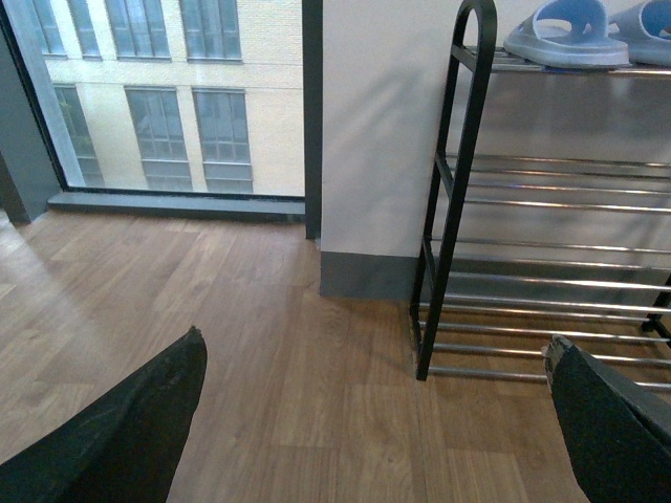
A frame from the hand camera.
From where this photo was taken, how far away is pixel (348, 326)?
842 mm
I need to know which of pixel (420, 415) and pixel (641, 400) is farther from the camera.
pixel (420, 415)
What's the range from the camera to pixel (90, 322)?
856 mm
Need depth of pixel (20, 290) from the camera.
951 mm
Please tell me the depth of pixel (50, 385) as seen from the camera.
726 mm
